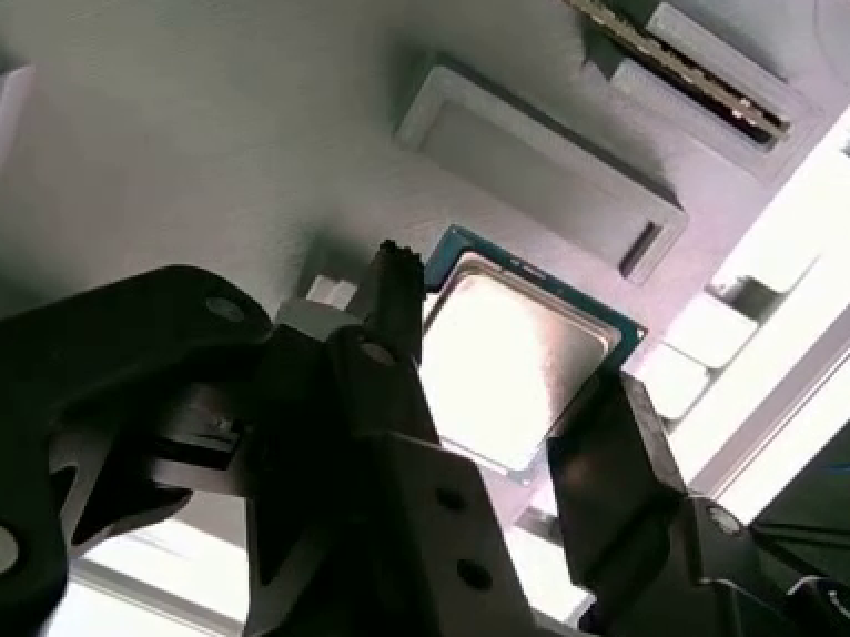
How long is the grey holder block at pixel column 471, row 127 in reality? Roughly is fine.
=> close to 6 cm
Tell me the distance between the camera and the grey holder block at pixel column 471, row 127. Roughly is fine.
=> Roughly 17 cm.
